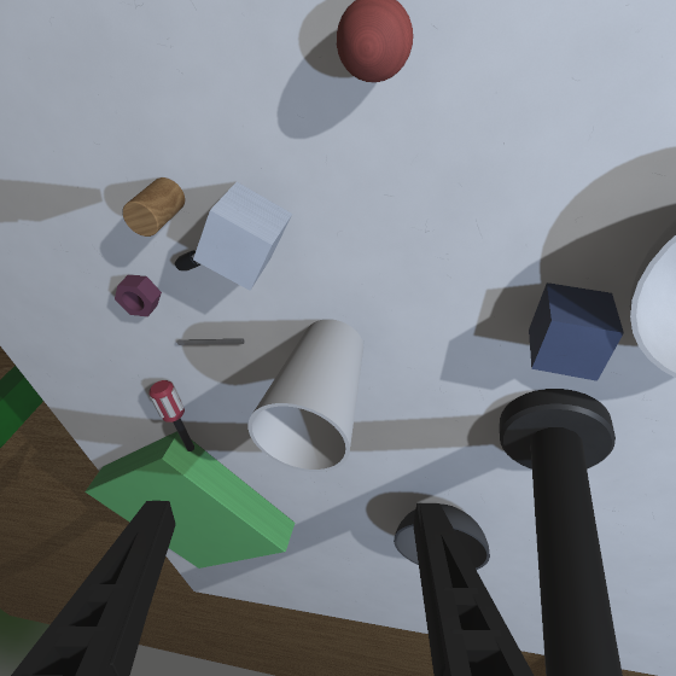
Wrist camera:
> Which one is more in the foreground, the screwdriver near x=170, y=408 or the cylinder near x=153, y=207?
the cylinder
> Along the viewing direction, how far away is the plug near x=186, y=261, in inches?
15.6 inches
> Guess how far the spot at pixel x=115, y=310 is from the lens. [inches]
18.6 inches
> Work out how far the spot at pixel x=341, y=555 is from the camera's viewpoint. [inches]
27.1 inches
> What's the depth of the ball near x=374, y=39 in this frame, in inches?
9.5 inches
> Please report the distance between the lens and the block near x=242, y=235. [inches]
12.9 inches
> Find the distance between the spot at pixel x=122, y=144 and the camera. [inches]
14.0 inches
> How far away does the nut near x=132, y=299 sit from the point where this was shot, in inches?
17.5 inches
